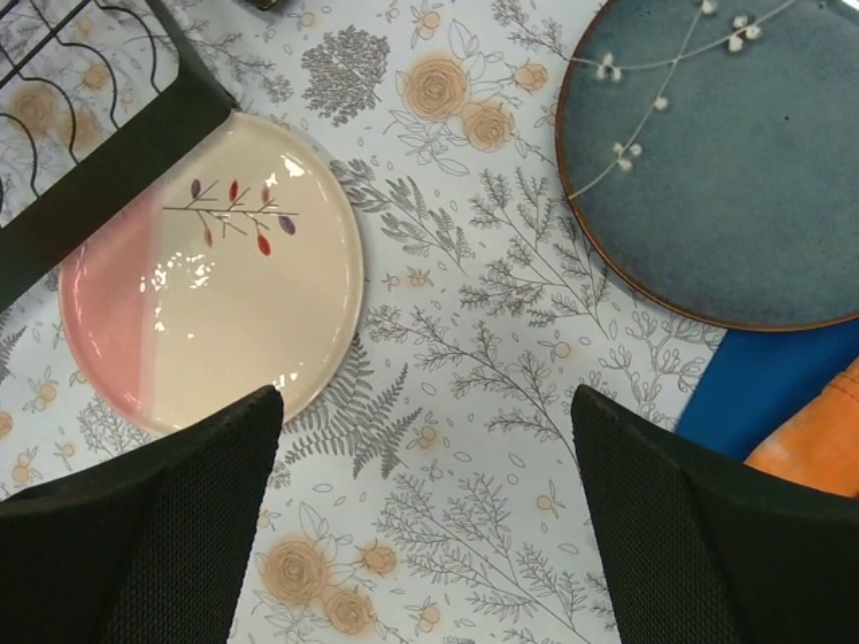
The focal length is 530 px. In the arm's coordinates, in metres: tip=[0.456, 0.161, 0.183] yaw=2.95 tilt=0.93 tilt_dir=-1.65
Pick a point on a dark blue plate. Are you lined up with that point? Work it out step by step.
Dark blue plate: at (725, 161)
Spot straight below the gripper: (473, 375)
Offset right in the picture: about 0.140 m
Offset up in the picture: about 0.118 m
Picture right, in the arm's axes = (cos(yaw), sin(yaw)) = (cos(2.95), sin(2.95)) = (-0.982, 0.190)
Picture up, in the arm's axes = (-sin(yaw), cos(yaw)) = (-0.190, -0.982)
Move = offset right * picture right + offset up * picture up = 0.140 * (-0.982, 0.190) + 0.118 * (-0.190, -0.982) = (-0.160, -0.089) m
Goal = tip + move = (0.456, 0.161) + (-0.160, -0.089) = (0.296, 0.072) m
Distance to move = sqrt((-0.160)^2 + (-0.089)^2) = 0.183 m
Lined up (within 0.02 m)? 0.183 >= 0.02, so no
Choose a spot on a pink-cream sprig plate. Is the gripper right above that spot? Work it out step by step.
Pink-cream sprig plate: at (216, 287)
Spot straight below the gripper: (473, 375)
Offset right in the picture: about -0.162 m
Offset up in the picture: about 0.055 m
Picture right, in the arm's axes = (cos(yaw), sin(yaw)) = (cos(2.95), sin(2.95)) = (-0.982, 0.190)
Picture up, in the arm's axes = (-sin(yaw), cos(yaw)) = (-0.190, -0.982)
Move = offset right * picture right + offset up * picture up = -0.162 * (-0.982, 0.190) + 0.055 * (-0.190, -0.982) = (0.149, -0.085) m
Goal = tip + move = (0.456, 0.161) + (0.149, -0.085) = (0.605, 0.076) m
Distance to move = sqrt(0.149^2 + (-0.085)^2) = 0.172 m
Lined up (within 0.02 m)? 0.172 >= 0.02, so no
